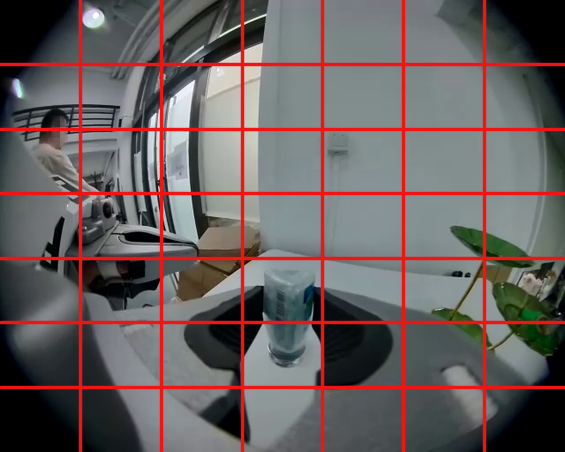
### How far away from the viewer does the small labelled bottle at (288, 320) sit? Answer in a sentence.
Seen from the camera, the small labelled bottle at (288, 320) lies at a depth of 8.4 centimetres.

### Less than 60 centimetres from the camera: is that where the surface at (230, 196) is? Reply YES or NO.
NO

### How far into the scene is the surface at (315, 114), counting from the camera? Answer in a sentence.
Relative to the camera, the surface at (315, 114) sits at a depth of 47.7 centimetres.

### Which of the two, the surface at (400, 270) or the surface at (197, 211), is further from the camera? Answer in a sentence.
Of the surface at (400, 270) and the surface at (197, 211), the more remote from the camera is the surface at (197, 211).

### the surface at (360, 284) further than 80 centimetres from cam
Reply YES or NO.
NO

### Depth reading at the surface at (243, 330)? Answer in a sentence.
In camera coordinates, the surface at (243, 330) has a depth of 6.9 centimetres.

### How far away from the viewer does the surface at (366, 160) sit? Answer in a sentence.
Looking through the camera, the surface at (366, 160) is about 47.1 centimetres away.

